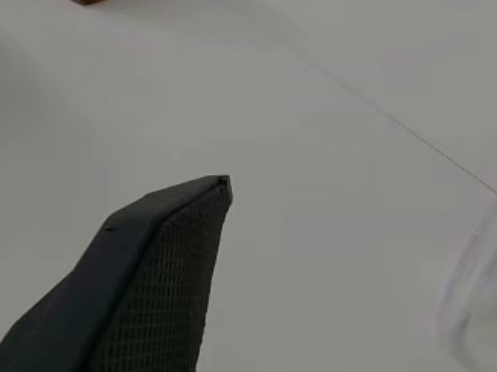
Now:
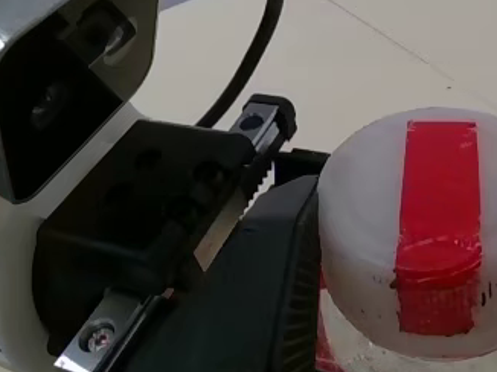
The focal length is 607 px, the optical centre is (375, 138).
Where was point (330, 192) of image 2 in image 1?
out of view
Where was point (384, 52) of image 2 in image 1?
out of view
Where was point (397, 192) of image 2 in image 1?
out of view
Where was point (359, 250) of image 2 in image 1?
out of view
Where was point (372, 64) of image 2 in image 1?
out of view
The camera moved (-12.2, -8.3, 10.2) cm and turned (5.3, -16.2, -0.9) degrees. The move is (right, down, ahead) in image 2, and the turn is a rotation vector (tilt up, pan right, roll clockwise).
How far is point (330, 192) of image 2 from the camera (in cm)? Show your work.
In image 1: out of view, so can't triangulate
Depth by eye ≈ 9.2 cm
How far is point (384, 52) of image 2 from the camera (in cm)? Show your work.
In image 1: out of view, so can't triangulate
Depth by eye ≈ 51.3 cm
